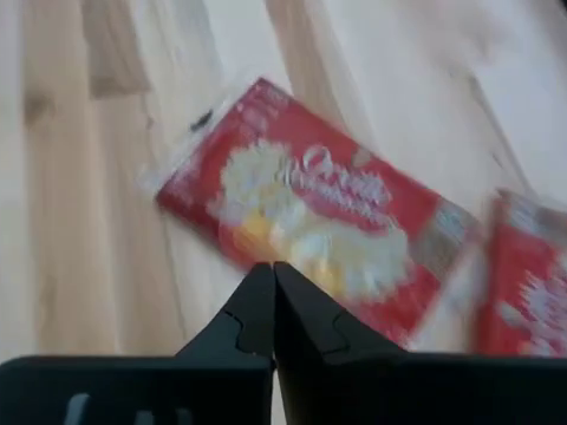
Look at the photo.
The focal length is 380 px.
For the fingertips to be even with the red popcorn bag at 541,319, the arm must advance 7.7 centimetres.
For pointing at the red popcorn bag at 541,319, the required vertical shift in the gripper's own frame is down.
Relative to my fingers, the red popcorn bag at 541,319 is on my right.
